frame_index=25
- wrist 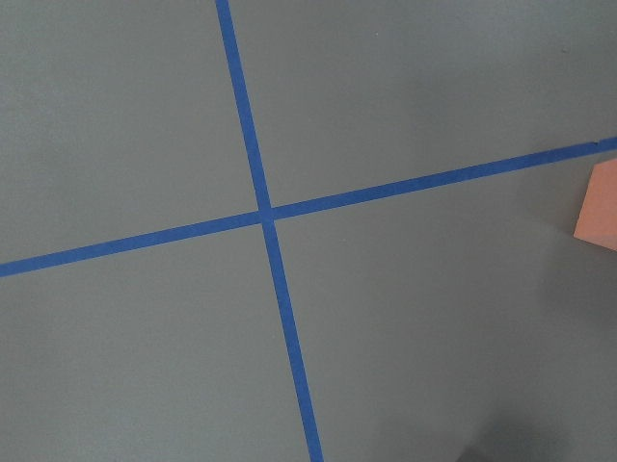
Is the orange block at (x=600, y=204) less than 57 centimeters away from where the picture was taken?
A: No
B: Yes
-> B
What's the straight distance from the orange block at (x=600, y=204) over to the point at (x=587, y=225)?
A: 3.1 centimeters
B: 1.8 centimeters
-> B
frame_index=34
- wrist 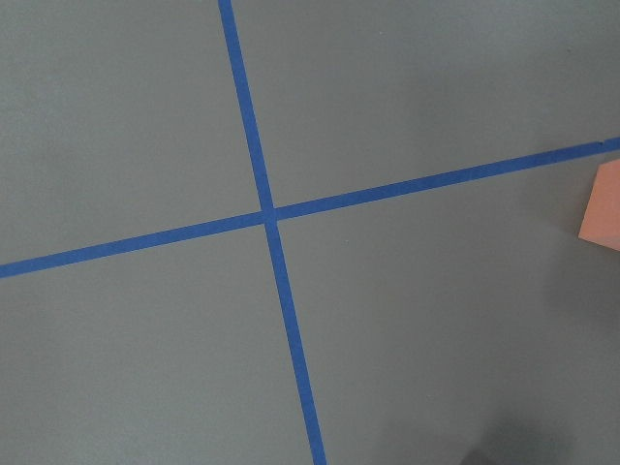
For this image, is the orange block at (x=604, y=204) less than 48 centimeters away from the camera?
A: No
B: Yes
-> B
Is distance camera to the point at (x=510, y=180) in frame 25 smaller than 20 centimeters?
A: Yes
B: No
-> B
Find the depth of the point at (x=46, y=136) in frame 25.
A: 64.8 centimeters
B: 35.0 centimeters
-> B
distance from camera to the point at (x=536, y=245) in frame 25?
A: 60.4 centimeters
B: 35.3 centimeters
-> B
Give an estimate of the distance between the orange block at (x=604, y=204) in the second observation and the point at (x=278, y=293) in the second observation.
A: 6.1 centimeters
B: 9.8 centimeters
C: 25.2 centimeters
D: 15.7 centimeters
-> C
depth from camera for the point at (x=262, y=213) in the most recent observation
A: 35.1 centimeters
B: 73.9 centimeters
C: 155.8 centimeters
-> A
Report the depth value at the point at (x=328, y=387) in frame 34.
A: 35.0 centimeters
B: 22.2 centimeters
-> A
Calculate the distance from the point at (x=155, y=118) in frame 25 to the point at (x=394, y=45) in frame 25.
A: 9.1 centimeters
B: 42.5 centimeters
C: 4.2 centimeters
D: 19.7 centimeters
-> D
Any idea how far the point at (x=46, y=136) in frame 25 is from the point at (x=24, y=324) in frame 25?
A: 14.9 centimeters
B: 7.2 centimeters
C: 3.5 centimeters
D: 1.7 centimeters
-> A
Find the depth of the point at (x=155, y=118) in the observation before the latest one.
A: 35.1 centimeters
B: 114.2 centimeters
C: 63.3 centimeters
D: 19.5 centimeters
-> A
